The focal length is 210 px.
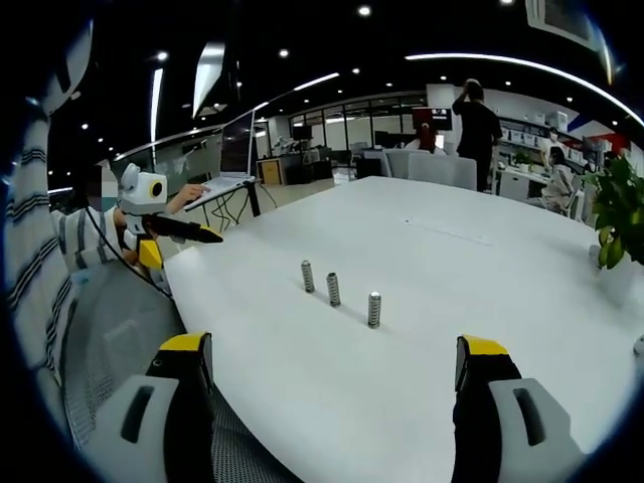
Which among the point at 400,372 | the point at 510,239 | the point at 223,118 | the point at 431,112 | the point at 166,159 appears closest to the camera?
the point at 400,372

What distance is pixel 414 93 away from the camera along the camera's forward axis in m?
4.43

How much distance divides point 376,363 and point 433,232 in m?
0.40

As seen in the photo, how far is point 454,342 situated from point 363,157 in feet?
16.90

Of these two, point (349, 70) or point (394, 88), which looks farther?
point (394, 88)

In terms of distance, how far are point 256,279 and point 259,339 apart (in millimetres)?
158

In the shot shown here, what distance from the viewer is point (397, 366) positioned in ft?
0.71

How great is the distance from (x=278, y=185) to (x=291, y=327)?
498.7cm

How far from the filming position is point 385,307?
30.8 centimetres

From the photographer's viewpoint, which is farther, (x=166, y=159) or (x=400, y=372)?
(x=166, y=159)

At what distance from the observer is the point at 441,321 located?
26.5 centimetres

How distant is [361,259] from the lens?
17.24 inches

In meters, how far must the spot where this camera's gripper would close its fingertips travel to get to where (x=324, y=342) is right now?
0.15

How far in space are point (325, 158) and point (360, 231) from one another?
16.930 feet

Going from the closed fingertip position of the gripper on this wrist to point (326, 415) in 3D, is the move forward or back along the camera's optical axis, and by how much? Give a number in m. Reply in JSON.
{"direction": "forward", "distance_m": 0.046}

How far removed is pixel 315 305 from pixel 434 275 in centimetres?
22.2

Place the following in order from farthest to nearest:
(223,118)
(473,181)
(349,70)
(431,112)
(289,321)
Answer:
(223,118)
(349,70)
(431,112)
(473,181)
(289,321)

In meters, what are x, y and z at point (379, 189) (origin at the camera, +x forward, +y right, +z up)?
(0.945, 0.228, 0.260)

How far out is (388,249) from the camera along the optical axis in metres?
0.46

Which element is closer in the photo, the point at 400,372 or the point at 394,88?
the point at 400,372

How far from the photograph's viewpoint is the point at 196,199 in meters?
0.59

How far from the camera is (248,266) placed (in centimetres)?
45.4

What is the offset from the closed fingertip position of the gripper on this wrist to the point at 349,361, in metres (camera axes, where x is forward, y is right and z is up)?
(0.107, 0.019, -0.079)

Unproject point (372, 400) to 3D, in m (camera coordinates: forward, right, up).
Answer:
(0.182, 0.045, -0.166)

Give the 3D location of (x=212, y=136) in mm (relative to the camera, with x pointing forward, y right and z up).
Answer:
(4630, -3214, 2997)

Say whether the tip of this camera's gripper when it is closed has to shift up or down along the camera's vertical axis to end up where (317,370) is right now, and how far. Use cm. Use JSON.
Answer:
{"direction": "down", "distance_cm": 8.7}

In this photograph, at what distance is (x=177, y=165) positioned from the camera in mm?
4369
